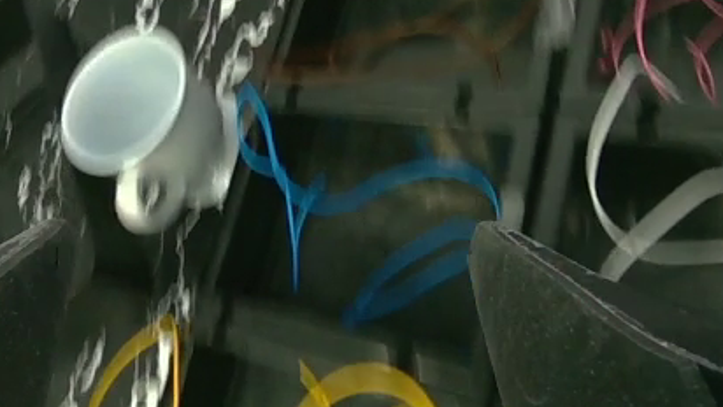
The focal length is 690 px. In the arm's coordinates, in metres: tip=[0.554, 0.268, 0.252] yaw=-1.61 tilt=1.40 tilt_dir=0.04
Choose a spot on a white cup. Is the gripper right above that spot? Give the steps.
White cup: pixel (144, 123)
Going straight down, the gripper lands at: (444, 368)
Offset right in the image ≈ -0.151 m
Offset up in the image ≈ 0.148 m
Image right, in the arm's axes = (cos(yaw), sin(yaw)) = (cos(-1.61), sin(-1.61)) = (-0.039, -0.999)
Image up, in the arm's axes = (-sin(yaw), cos(yaw)) = (0.999, -0.039)
Move = offset right × image right + offset up × image up = -0.151 × (-0.039, -0.999) + 0.148 × (0.999, -0.039) = (0.154, 0.145) m
New position = tip + move = (0.554, 0.268) + (0.154, 0.145) = (0.708, 0.413) m
Length of the move = √(0.154² + 0.145²) = 0.212 m
Lined up (within 0.02 m)? 0.212 ≥ 0.02, so no
